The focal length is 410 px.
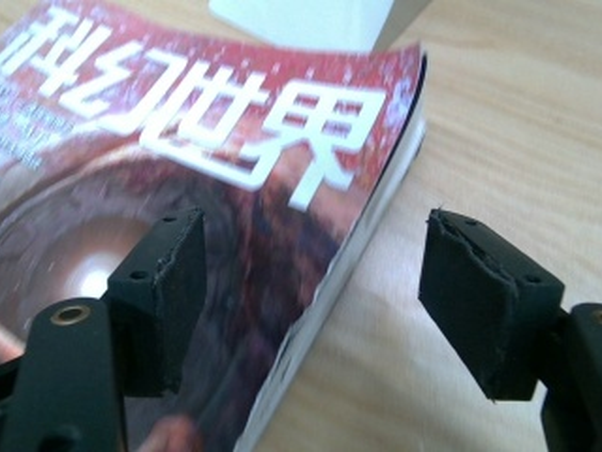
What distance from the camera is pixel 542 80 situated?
0.528ft

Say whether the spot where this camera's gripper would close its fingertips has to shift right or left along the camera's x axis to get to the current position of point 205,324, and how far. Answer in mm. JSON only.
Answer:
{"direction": "left", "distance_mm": 29}

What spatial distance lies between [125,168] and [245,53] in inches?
2.41

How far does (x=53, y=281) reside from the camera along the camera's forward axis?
12.5 centimetres

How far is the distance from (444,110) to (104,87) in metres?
0.134

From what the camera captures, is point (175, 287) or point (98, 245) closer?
point (175, 287)

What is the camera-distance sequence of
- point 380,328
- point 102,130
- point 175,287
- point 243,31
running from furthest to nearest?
1. point 243,31
2. point 102,130
3. point 380,328
4. point 175,287

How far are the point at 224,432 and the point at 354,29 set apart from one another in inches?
6.23

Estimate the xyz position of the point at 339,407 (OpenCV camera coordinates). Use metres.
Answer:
(0.011, 0.052, 0.117)

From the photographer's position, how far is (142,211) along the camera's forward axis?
13.1 centimetres

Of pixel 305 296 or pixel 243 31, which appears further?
pixel 243 31

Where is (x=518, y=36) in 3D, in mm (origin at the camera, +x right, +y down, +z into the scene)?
(88, -77, 170)

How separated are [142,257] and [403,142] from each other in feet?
0.257

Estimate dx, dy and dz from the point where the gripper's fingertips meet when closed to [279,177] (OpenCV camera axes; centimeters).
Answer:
(-1.0, -2.1, 0.8)

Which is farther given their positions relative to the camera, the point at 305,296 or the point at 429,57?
the point at 429,57

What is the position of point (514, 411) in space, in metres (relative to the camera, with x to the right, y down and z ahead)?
(0.059, 0.051, 0.116)

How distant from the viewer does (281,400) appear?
11.8 cm

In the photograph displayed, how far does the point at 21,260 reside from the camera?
130 mm

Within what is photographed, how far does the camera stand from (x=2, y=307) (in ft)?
0.406

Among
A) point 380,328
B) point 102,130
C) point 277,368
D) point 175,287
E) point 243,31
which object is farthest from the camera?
point 243,31

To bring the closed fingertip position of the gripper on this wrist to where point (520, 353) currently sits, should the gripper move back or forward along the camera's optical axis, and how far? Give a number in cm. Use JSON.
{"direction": "back", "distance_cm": 3.9}

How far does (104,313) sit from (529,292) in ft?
0.230

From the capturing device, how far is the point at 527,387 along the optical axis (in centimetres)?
7.6

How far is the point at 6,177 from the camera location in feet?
0.475

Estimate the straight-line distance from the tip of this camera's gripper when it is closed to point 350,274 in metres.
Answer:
0.024

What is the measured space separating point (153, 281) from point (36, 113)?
134 mm

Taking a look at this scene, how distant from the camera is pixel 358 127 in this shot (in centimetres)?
11.7
